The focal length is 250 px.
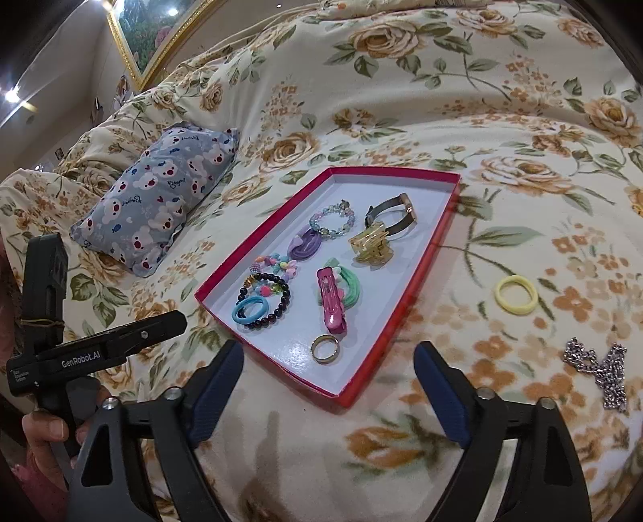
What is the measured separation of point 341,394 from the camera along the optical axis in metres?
0.134

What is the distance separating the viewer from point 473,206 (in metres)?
0.247

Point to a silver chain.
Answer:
(601, 367)

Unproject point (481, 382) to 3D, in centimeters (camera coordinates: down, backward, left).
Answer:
(6.6, -12.0, -9.5)

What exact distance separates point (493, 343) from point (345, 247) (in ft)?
0.594

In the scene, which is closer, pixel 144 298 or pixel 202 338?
pixel 202 338

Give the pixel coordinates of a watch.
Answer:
[392, 217]

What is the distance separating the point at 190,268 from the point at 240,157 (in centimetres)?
44.0

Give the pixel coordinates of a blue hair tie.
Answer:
[250,312]

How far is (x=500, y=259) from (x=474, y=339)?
8.9cm

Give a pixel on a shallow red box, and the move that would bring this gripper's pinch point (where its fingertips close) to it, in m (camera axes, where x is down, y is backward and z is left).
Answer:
(301,273), offset (-0.039, -0.136, 0.028)

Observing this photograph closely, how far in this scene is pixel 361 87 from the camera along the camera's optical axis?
1.479 ft

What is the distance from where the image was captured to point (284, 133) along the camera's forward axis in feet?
1.895

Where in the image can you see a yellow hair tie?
[516, 294]

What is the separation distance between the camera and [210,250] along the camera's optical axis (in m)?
0.430

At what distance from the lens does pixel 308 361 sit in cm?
18.7

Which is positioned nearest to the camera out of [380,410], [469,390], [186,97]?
[469,390]

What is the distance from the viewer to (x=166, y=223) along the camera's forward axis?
55.2 centimetres

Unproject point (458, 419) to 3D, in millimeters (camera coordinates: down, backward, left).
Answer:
(47, -62, -43)

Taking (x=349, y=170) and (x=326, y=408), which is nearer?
(x=326, y=408)

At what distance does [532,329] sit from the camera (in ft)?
0.417

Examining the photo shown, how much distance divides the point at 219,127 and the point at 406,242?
0.804 metres

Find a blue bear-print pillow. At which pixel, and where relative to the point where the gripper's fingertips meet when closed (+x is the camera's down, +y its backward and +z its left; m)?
[160,192], offset (-0.258, -0.400, 0.446)
